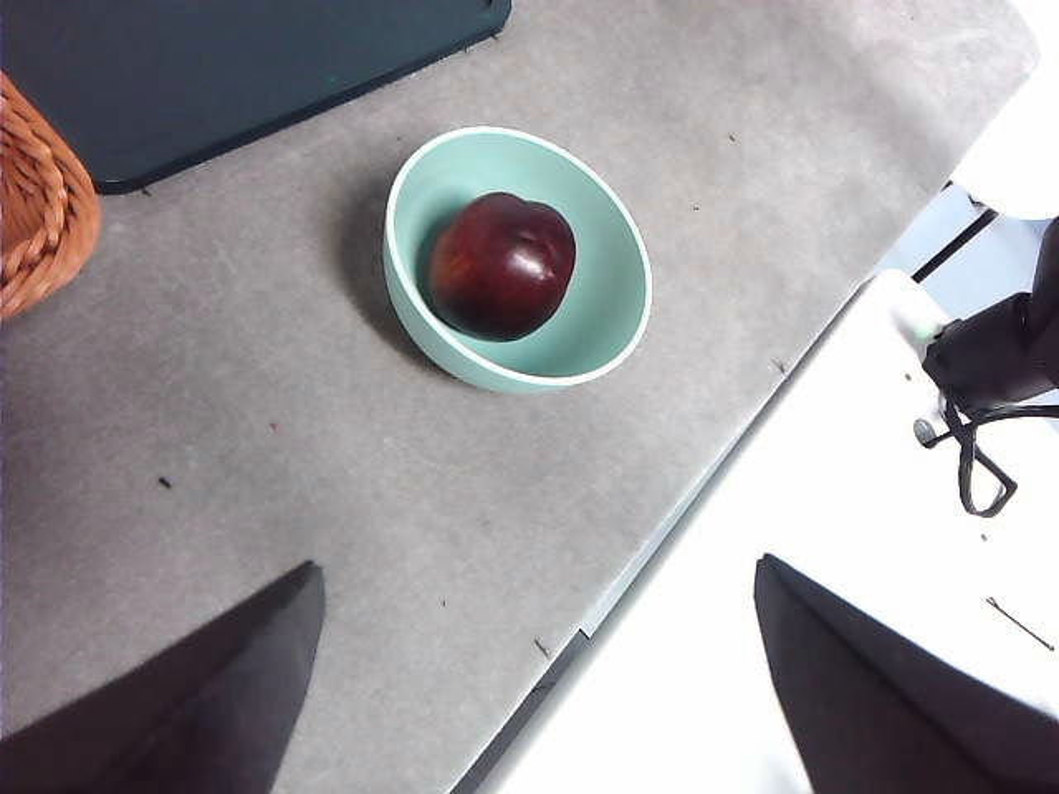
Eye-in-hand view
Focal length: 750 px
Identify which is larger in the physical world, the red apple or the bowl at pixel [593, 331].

The bowl

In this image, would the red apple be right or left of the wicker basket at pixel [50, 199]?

Right

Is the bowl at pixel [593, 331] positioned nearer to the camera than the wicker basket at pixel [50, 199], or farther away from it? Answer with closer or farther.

Farther

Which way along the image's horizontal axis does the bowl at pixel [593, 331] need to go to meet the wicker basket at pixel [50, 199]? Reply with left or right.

Left

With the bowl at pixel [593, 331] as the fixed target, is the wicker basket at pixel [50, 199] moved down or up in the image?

Down

